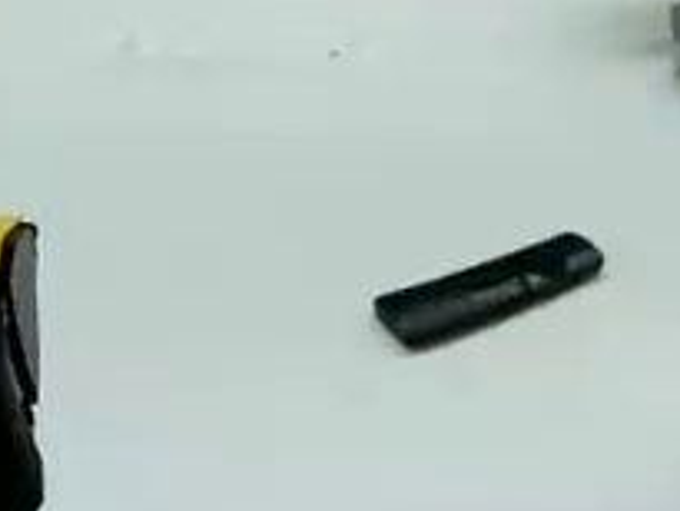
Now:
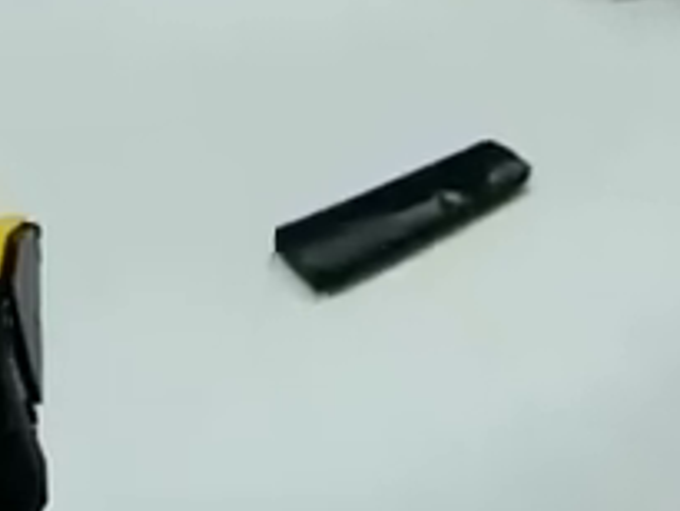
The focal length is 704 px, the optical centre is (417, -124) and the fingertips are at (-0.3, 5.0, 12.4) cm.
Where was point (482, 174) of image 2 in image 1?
[561, 260]
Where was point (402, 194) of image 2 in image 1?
[489, 274]
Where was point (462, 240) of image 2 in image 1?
[540, 316]
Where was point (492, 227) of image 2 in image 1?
[568, 306]
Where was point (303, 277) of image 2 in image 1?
[396, 338]
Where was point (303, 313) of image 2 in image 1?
[387, 372]
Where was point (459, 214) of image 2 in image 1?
[538, 293]
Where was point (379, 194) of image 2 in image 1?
[469, 273]
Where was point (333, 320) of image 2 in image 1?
[415, 381]
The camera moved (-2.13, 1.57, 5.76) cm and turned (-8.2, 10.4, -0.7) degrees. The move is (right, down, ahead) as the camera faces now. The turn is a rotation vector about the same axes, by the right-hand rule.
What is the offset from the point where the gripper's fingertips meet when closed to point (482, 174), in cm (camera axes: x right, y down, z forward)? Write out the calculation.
In image 1: (561, 260)
Lens distortion: too large to triangulate
Depth ≈ 35.2 cm
Right of the camera ≈ 3.5 cm
Down from the camera ≈ 15.9 cm
Offset = (right, down, depth) - fingertips = (3.5, 15.9, 35.2) - (-0.3, 5.0, 12.4) = (3.8, 10.9, 22.8) cm
Between the fingers? no
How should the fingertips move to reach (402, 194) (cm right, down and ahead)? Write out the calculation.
In image 1: (489, 274)
Lens distortion: too large to triangulate
Depth ≈ 32.7 cm
Right of the camera ≈ -0.7 cm
Down from the camera ≈ 15.9 cm
Offset = (right, down, depth) - fingertips = (-0.7, 15.9, 32.7) - (-0.3, 5.0, 12.4) = (-0.4, 10.9, 20.3) cm
Between the fingers? no
